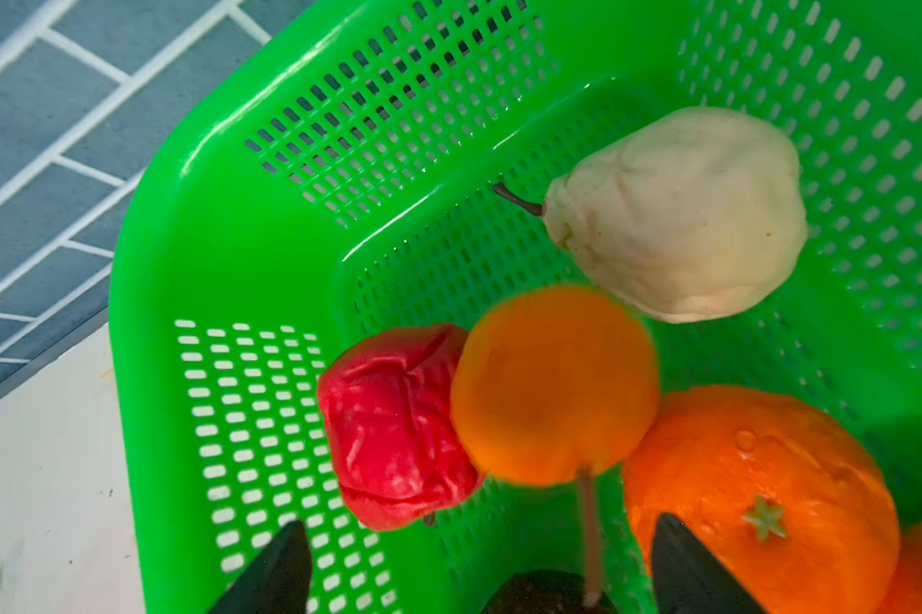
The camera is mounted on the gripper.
**Question:** To narrow the gap between the red fruit @ (393, 427) and the pale cream pear-shaped fruit @ (681, 214) by nudging only the pale cream pear-shaped fruit @ (681, 214), which side of the pale cream pear-shaped fruit @ (681, 214) do you touch, right or left, in the camera's view?
**Answer:** right

**Question:** A crop window starts centred on the image; to move it farther from the pale cream pear-shaped fruit @ (681, 214), should it slide right or left?
**Answer:** left

**Question:** If a banner gradually covered the image from the bottom up, which of the pale cream pear-shaped fruit @ (681, 214) or the red fruit @ (393, 427) would be hidden first?
**Answer:** the red fruit

